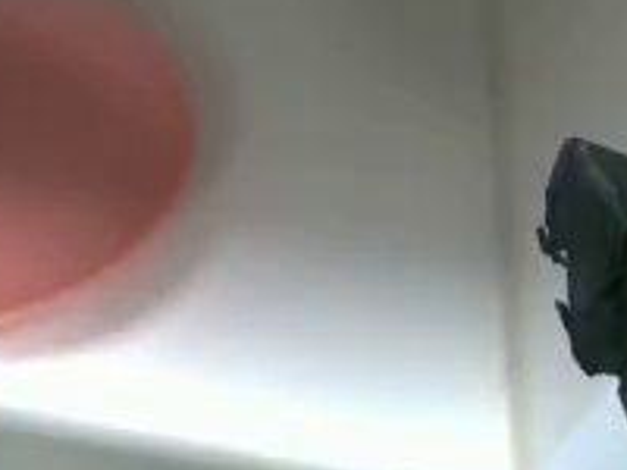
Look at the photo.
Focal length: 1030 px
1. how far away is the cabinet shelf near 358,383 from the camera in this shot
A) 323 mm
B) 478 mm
A) 323 mm
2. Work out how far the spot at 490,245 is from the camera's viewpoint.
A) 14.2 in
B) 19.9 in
A) 14.2 in
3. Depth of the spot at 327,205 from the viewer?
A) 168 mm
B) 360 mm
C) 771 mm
B) 360 mm
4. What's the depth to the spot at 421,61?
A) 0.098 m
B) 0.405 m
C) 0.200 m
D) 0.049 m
B) 0.405 m
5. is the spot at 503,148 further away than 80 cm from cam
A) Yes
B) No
B) No
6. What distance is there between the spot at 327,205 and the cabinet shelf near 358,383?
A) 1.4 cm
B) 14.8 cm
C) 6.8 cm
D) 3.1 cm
C) 6.8 cm
